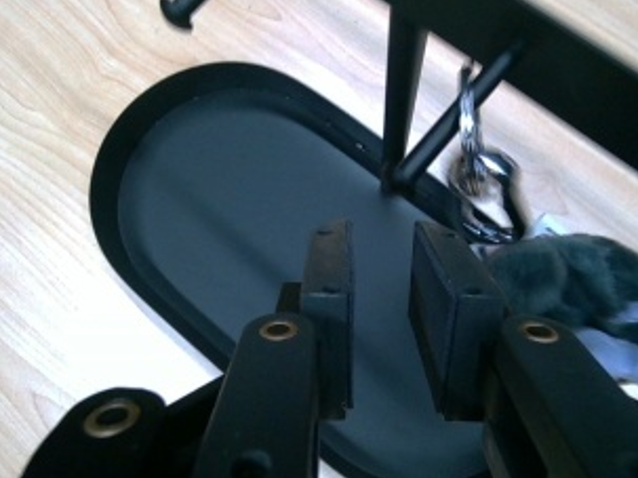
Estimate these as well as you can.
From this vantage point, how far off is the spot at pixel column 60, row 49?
From the viewpoint of this photo, the spot at pixel column 60, row 49 is 13.2 in away.

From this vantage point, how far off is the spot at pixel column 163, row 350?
From the viewpoint of this photo, the spot at pixel column 163, row 350 is 11.0 in away.

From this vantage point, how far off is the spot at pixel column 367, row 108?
From the viewpoint of this photo, the spot at pixel column 367, row 108 is 11.8 in away.

